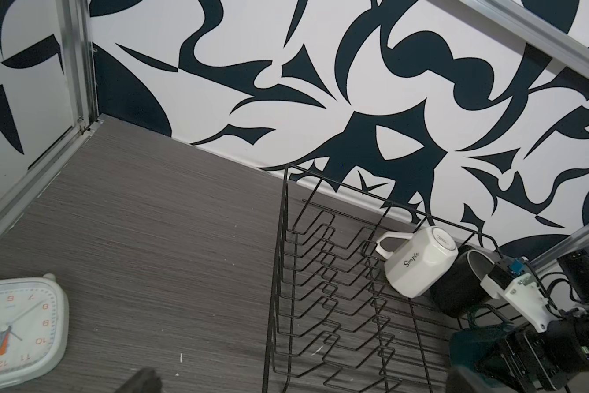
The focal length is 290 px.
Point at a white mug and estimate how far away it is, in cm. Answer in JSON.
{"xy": [422, 259], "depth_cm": 48.7}
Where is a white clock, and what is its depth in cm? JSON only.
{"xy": [2, 323], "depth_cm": 28.8}
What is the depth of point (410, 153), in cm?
64.7
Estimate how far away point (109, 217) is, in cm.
43.8
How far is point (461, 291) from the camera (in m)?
0.506
